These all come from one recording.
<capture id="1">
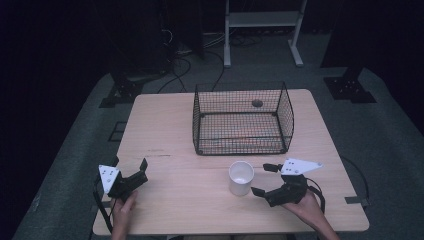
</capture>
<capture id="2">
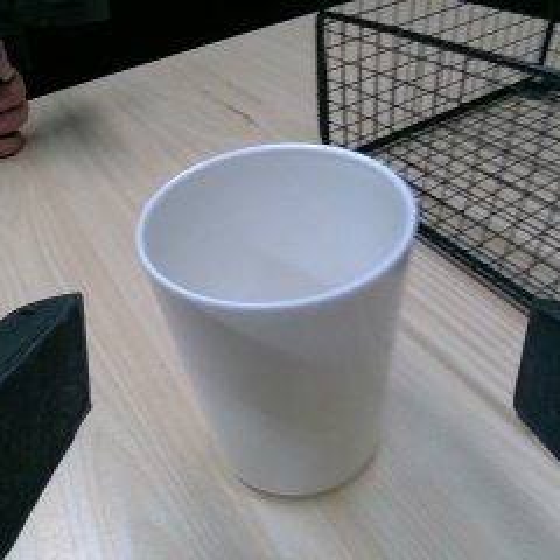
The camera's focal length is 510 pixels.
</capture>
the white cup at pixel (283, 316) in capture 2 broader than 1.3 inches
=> Yes.
